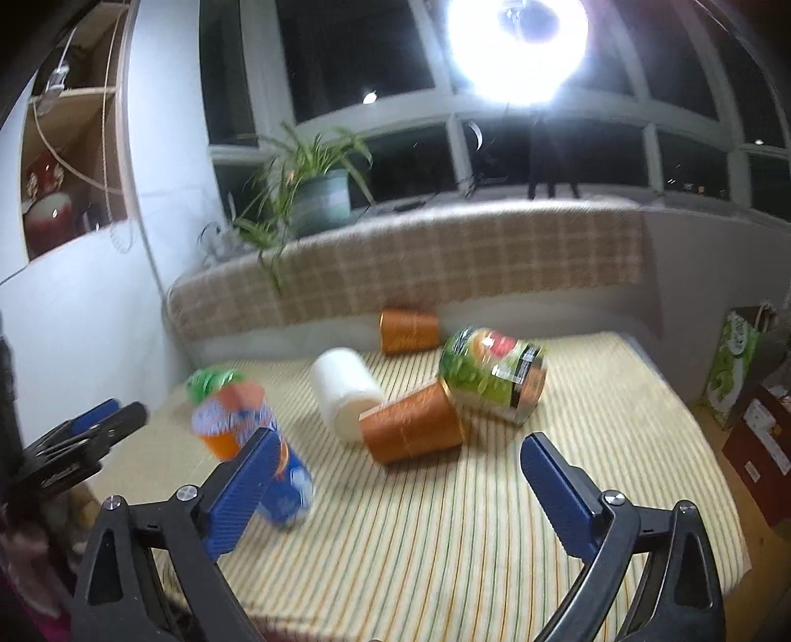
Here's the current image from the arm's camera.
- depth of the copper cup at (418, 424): 26 cm
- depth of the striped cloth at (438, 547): 19 cm
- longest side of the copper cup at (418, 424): 8 cm
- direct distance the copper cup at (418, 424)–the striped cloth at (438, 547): 11 cm
